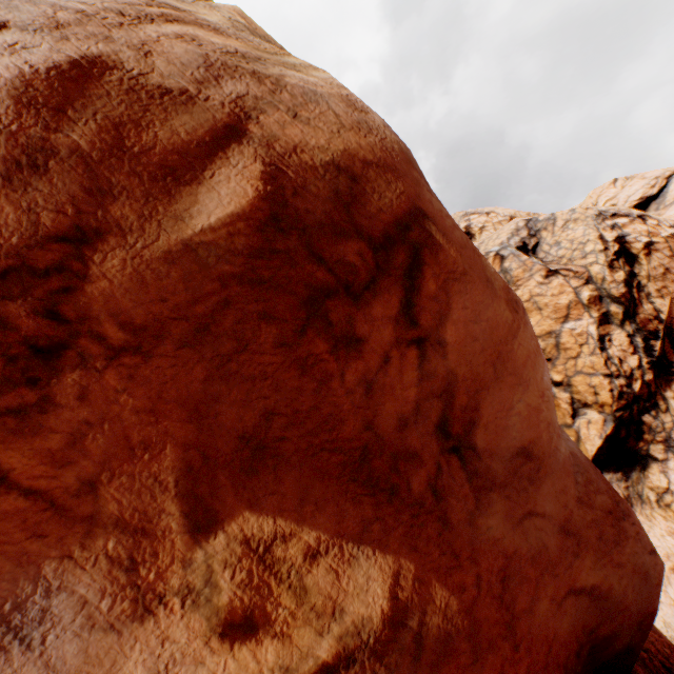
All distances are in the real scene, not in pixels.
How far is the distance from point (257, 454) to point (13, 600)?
190 cm

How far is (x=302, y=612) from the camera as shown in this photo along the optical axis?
2957 millimetres

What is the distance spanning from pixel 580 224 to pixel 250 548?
28020mm

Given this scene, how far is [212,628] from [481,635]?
2.88 metres

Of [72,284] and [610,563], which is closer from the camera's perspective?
[72,284]

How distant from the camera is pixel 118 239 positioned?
2.92m

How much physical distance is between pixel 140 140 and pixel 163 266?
1193 millimetres

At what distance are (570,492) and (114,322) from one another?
6725mm

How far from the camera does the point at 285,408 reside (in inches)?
133

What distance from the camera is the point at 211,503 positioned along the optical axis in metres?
3.01

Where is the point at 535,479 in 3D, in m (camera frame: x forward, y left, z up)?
(4.99, -2.94, -2.11)

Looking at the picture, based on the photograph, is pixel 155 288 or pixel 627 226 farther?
pixel 627 226

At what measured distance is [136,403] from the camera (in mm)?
2900

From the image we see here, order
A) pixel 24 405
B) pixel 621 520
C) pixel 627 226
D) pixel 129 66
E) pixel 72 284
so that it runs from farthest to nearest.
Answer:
pixel 627 226
pixel 621 520
pixel 129 66
pixel 72 284
pixel 24 405

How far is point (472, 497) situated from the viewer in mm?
4164

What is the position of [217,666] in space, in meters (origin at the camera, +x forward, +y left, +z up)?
(2.63, 0.93, -2.57)

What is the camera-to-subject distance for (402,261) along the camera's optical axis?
12.7 ft

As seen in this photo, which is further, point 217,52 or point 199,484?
point 217,52

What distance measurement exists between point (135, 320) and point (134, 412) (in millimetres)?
788

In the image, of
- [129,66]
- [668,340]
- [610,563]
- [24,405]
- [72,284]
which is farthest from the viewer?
[668,340]

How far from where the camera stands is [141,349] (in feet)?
9.65

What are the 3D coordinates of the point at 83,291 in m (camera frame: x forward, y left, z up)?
(2.83, 2.13, 0.39)

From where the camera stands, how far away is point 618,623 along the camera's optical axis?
5410 mm
